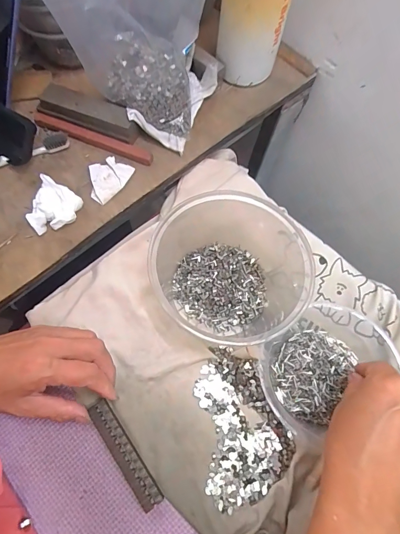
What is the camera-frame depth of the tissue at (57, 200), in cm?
36.0
